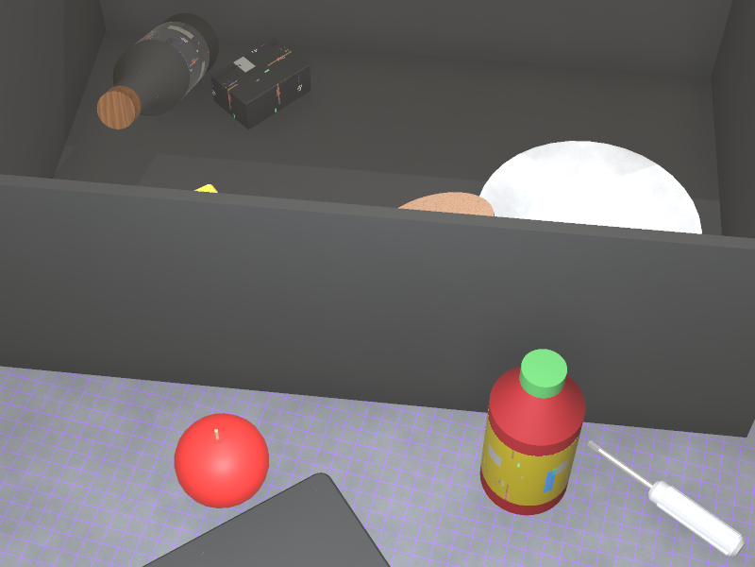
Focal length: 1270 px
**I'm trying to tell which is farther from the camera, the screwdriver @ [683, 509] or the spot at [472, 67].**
the spot at [472, 67]

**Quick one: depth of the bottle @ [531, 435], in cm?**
around 84.1 cm

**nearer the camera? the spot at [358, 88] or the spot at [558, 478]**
the spot at [558, 478]

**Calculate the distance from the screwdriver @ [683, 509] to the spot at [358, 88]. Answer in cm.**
around 50.3 cm

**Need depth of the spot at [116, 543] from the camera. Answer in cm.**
around 90.9 cm

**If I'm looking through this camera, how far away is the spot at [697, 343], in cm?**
around 87.4 cm

